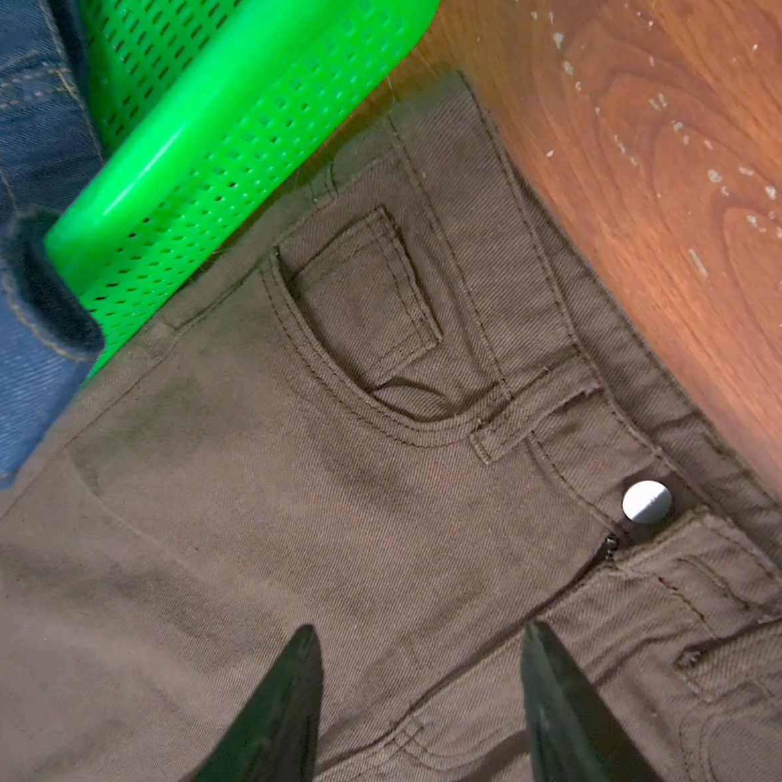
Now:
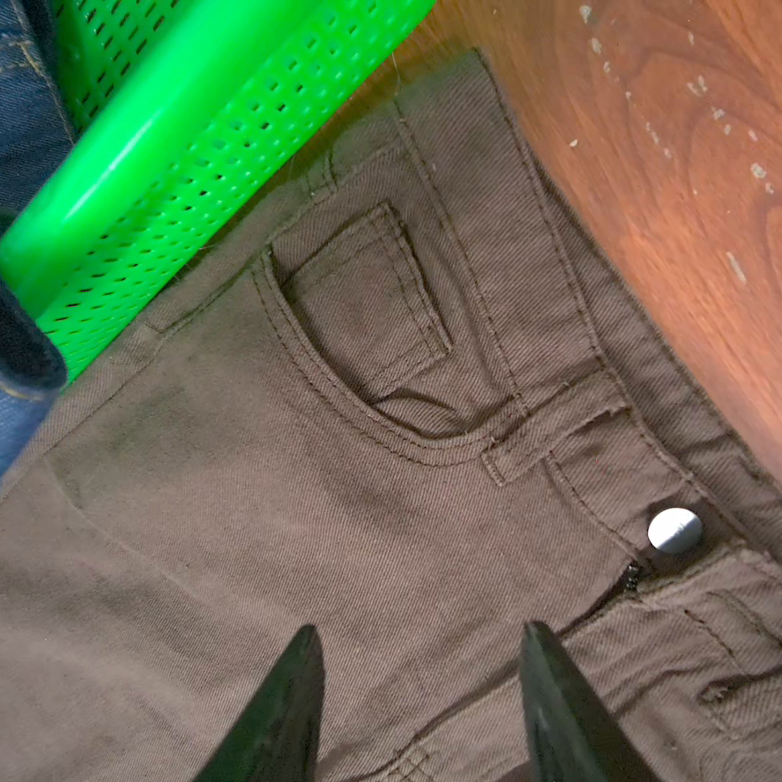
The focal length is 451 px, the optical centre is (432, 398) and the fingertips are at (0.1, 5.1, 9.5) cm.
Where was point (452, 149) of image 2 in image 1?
[440, 158]
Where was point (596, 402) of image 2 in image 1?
[572, 384]
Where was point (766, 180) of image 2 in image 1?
[722, 184]
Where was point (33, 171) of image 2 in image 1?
[65, 183]
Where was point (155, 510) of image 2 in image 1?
[167, 495]
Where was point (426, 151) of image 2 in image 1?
[417, 161]
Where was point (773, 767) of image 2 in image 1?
[747, 730]
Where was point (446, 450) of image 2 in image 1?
[437, 432]
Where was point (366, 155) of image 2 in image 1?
[363, 165]
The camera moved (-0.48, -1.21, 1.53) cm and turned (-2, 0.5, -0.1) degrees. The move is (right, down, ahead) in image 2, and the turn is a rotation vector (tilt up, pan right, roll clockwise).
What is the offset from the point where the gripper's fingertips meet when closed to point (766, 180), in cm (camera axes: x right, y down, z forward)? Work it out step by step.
In image 1: (722, 184)
Lens distortion: small
Without the rotation = (722, 184) rotated by (2, -0.5, 0.1) degrees = (722, 166)
Shift in x = 722 − 766 = -44 px
Pixels from centre = 722 − 432 = 290 px
Depth = (focal length × move right − pixels from centre × move ahead) ÷ shift = (451 × (-0.48) − 290 × 1.53) ÷ (-44) = (-216.48 − 443.7) ÷ (-44) = -660.18 ÷ (-44) = 15.0 cm
Right of the camera ≈ 11.1 cm
Down from the camera ≈ -6.8 cm
From the fingertips = (right, down, depth) − fingertips = (11.1, -6.8, 15.0) − (0.1, 5.1, 9.5) = (11.0, -11.9, 5.5) cm
If I closed now, would that point be between the fingertips? no
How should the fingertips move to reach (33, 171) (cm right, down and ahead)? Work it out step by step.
In image 1: (65, 183)
Lens distortion: small, but non-square pixels can throw off triangulation
Depth by eye ≈ 17.6 cm
Right of the camera ≈ -15.6 cm
Down from the camera ≈ -8.3 cm
From the fingertips = (right, down, depth) − fingertips = (-15.6, -8.3, 17.6) − (0.1, 5.1, 9.5) = (-15.7, -13.4, 8.1) cm
If I closed now, would that point be between the fingertips? no
